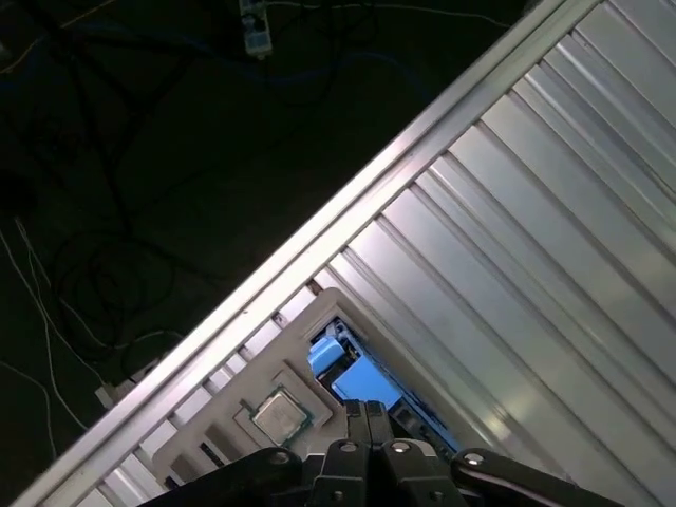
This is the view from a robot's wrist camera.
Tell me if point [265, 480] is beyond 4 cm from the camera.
Yes
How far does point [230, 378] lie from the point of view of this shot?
I'd say 34.5 cm.
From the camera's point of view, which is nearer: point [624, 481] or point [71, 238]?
Point [624, 481] is the nearer one.
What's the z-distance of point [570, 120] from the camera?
Approximately 36.1 cm.
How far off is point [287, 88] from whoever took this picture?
The depth is 119.6 cm.
